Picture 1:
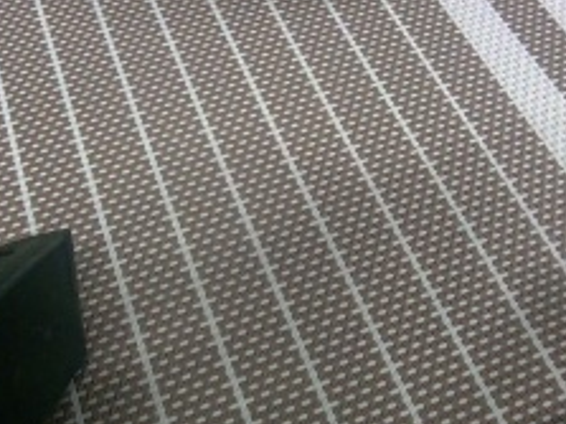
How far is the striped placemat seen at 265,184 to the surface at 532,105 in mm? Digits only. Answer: 61
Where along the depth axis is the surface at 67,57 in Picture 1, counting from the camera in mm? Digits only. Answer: 127
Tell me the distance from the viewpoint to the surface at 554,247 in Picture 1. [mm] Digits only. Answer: 103
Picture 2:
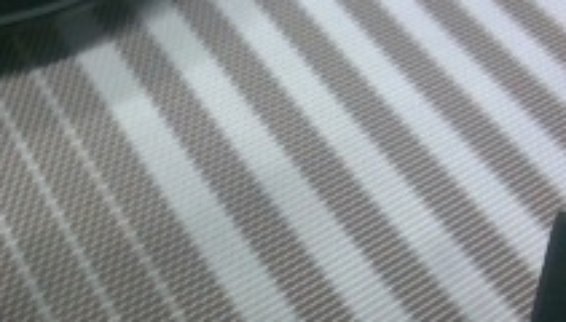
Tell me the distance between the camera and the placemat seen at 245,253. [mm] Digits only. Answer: 139
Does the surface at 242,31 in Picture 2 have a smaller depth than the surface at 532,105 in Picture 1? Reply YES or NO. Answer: NO
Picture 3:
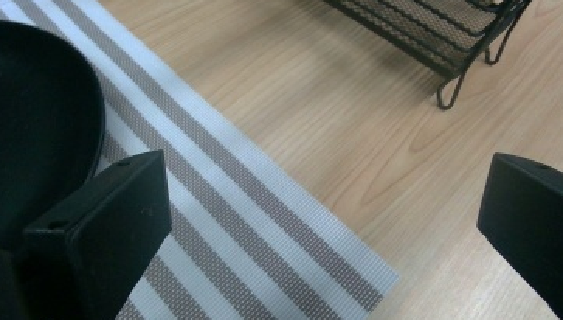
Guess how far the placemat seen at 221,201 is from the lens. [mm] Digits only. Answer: 196
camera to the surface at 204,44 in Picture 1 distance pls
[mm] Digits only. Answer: 128
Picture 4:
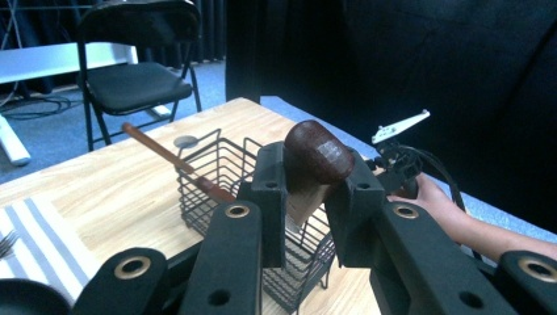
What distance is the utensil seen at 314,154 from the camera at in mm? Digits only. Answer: 81
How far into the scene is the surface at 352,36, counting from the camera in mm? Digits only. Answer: 1366
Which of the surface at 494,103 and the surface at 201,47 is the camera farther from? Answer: surface at 201,47
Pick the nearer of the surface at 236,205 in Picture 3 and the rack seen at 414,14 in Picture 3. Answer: surface at 236,205 in Picture 3
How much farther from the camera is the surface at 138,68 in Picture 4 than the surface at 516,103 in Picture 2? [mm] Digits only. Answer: 1133
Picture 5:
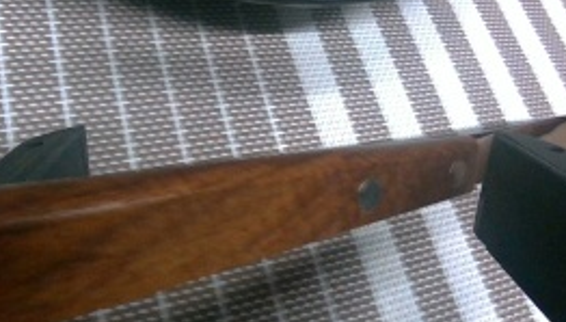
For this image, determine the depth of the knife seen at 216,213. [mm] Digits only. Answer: 63
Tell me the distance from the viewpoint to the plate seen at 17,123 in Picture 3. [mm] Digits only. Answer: 212
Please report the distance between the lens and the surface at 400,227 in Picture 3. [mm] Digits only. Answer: 188
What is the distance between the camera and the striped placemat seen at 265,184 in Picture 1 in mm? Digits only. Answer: 110
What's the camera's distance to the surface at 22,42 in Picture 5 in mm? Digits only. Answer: 109
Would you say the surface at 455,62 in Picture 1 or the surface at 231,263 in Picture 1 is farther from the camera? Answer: surface at 455,62 in Picture 1
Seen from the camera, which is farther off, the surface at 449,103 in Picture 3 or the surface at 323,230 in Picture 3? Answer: surface at 449,103 in Picture 3
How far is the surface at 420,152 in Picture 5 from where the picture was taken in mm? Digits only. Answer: 89
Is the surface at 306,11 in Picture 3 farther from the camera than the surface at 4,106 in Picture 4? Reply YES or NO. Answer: NO
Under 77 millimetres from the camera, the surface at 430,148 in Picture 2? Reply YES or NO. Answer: NO
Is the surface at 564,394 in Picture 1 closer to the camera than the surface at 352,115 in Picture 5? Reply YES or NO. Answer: YES
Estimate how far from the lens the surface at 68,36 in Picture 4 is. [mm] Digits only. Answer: 1805
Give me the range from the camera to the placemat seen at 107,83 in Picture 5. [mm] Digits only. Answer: 113
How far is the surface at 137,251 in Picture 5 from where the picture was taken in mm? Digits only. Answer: 58
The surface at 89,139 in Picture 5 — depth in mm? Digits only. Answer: 107
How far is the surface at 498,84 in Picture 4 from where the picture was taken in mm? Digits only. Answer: 1043
